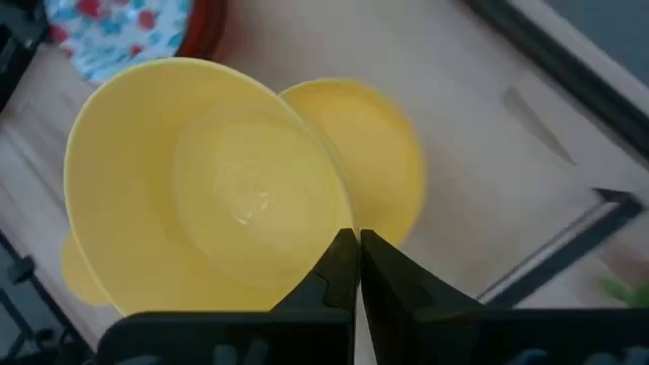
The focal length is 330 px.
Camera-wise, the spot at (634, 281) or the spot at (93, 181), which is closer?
spot at (93, 181)
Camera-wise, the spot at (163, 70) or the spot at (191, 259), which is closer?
spot at (163, 70)
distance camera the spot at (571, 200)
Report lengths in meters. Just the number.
0.337
